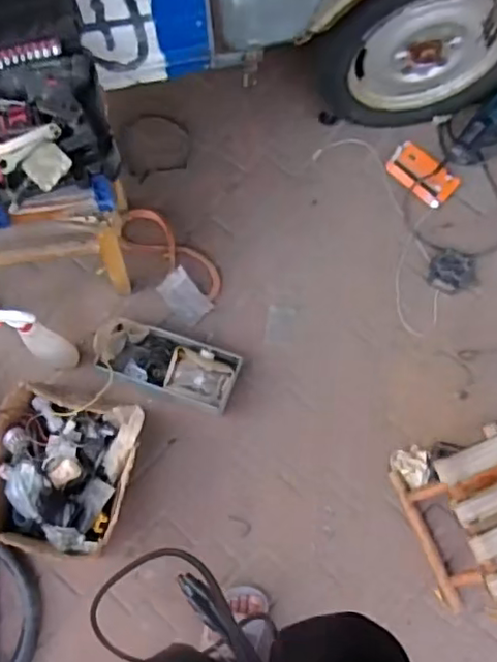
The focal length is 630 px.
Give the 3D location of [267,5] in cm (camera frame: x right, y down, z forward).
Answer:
(2.4, -53.2, 116.3)

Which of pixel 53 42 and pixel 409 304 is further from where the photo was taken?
pixel 409 304

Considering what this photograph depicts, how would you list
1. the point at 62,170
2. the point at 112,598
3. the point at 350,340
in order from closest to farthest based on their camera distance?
the point at 62,170 < the point at 112,598 < the point at 350,340

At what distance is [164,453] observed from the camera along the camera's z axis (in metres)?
1.340

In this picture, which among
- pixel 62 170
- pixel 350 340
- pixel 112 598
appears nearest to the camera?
pixel 62 170

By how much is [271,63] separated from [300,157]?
0.669 feet

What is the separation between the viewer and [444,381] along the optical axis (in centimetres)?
142.3

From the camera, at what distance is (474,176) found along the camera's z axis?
1.538m

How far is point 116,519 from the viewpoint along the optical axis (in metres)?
1.214

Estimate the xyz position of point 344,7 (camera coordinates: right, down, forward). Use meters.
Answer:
(0.157, -0.542, 1.206)

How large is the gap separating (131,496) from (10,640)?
1.295 feet

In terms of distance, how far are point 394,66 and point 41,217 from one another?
31.36 inches

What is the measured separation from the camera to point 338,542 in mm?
1316

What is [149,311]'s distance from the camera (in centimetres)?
146.7

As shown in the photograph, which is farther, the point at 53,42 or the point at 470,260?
the point at 470,260

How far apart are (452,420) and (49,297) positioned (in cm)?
92.6

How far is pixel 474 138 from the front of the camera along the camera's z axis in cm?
152.8

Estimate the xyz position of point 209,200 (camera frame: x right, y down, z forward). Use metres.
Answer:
(-0.095, -0.290, 1.512)

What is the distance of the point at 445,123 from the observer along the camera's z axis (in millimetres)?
1568

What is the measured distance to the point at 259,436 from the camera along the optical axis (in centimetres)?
137.7

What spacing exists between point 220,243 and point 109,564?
75.7 cm

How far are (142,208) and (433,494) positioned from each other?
89.3cm

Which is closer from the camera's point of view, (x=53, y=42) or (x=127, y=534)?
(x=53, y=42)
